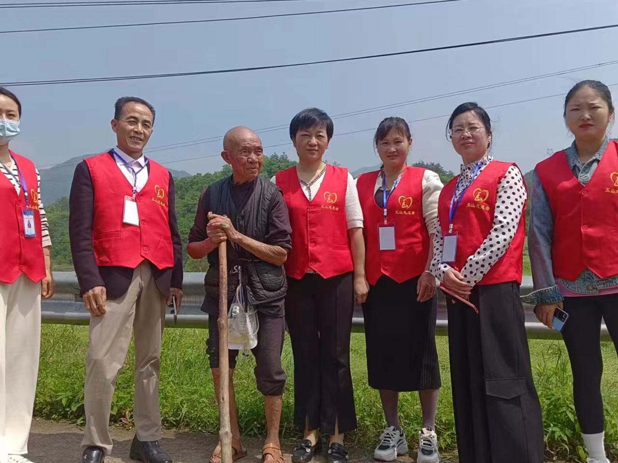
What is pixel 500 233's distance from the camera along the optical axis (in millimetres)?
3044

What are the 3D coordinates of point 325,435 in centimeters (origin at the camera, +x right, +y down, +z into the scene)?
(10, 124, 370)

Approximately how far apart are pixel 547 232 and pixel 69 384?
11.2 ft

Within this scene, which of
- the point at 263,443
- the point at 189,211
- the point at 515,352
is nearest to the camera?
the point at 515,352

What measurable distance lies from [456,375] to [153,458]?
1785 mm

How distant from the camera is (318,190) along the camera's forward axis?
3.60 metres

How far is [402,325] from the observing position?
11.5 feet

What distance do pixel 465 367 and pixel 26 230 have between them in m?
2.48

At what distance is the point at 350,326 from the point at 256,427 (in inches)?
40.0

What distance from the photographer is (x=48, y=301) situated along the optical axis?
4507 millimetres

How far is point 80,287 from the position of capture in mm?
3332

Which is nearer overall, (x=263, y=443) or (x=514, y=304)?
(x=514, y=304)

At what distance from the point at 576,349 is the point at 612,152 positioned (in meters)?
1.03

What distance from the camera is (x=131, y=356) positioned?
4.57 m

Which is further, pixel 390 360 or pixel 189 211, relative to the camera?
pixel 189 211

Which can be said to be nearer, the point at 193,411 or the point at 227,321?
the point at 227,321

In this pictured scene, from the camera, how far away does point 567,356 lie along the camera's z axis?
186 inches

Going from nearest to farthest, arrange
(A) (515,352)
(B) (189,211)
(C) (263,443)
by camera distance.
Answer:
(A) (515,352) < (C) (263,443) < (B) (189,211)

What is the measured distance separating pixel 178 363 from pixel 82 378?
70cm

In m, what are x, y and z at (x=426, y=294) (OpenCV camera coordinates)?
(0.66, 0.36, 3.40)

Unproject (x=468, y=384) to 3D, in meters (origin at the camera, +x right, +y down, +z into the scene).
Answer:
(0.85, 0.81, 3.23)

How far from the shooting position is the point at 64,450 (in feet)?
12.3

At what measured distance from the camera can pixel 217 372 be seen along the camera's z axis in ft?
11.5
